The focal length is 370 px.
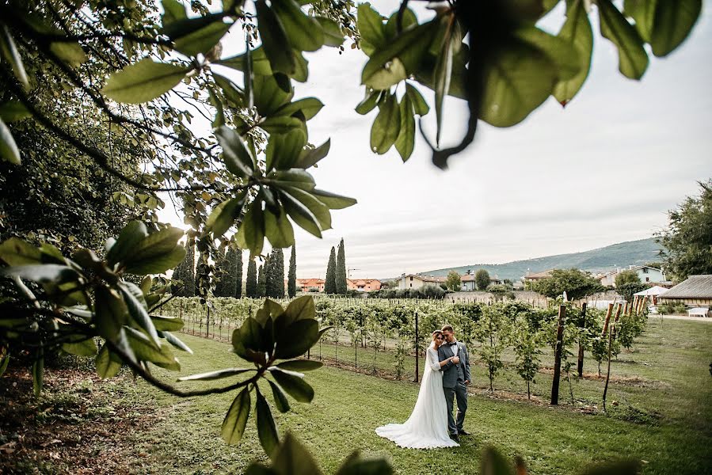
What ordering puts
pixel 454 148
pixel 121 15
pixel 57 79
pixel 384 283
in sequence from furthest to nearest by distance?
pixel 384 283 → pixel 57 79 → pixel 121 15 → pixel 454 148

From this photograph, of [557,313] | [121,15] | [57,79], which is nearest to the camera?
[121,15]

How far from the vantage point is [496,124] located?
0.90ft

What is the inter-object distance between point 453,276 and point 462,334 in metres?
46.8

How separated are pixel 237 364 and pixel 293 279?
95.3 ft

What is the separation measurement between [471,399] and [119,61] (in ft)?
25.8

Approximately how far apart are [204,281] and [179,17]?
5.34 ft

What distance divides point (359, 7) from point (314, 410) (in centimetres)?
718

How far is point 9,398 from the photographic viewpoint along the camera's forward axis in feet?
20.6

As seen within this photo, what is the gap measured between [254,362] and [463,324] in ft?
38.7

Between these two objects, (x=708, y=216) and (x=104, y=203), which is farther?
(x=708, y=216)

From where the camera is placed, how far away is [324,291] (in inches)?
1683

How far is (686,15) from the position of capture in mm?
318

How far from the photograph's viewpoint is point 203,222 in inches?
66.0

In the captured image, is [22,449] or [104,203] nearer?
[104,203]

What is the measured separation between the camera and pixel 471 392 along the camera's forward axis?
26.6ft

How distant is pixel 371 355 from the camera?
489 inches

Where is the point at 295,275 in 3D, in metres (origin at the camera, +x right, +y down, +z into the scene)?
(-6.41, 4.04, 38.97)

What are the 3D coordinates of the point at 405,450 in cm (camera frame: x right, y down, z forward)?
(72, 307, 532)

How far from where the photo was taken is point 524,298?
34.2 meters

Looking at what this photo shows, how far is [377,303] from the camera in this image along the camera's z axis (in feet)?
65.5

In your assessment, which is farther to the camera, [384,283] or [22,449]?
[384,283]

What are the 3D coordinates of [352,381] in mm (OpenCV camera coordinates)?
(-76, 3446, 8883)
